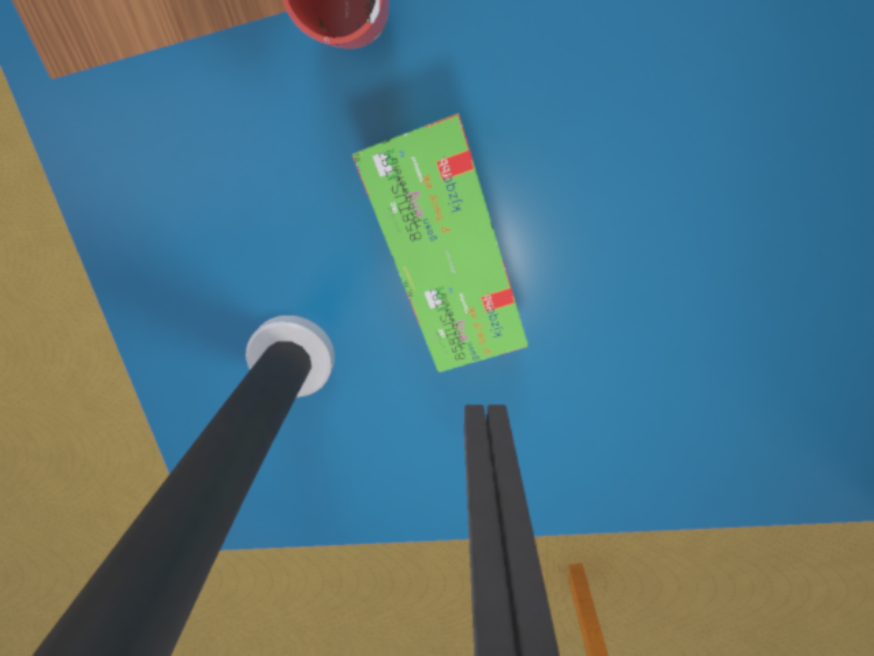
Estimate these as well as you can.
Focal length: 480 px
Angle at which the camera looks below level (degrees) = 66 degrees
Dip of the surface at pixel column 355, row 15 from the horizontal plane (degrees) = 0 degrees
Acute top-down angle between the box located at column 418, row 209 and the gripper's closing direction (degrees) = 71 degrees
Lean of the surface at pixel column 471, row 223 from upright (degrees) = 90 degrees
